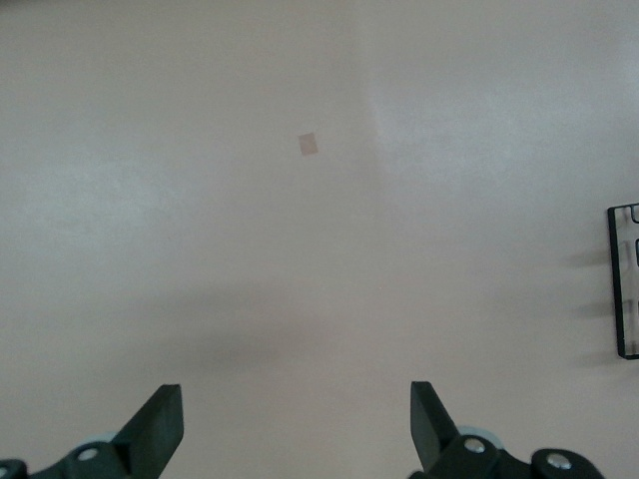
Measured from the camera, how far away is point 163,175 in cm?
57.5

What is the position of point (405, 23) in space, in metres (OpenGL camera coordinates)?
(0.117, 0.311, -0.541)

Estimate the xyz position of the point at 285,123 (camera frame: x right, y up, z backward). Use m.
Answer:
(-0.054, 0.175, -0.561)

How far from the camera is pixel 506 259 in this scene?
1.857 feet

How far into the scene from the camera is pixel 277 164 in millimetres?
567

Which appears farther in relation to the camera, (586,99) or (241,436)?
(241,436)

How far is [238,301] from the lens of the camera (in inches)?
23.17

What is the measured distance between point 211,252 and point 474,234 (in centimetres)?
39.2

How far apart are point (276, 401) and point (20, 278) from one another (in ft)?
1.455

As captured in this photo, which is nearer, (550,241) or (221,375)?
(550,241)

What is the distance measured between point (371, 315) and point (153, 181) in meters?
0.385

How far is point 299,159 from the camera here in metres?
0.565

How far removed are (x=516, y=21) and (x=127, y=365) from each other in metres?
0.770

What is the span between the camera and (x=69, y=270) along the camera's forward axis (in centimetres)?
59.5

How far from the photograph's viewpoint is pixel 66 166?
580 mm

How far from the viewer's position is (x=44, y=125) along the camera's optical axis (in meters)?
0.576

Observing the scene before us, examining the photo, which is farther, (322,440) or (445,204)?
(322,440)
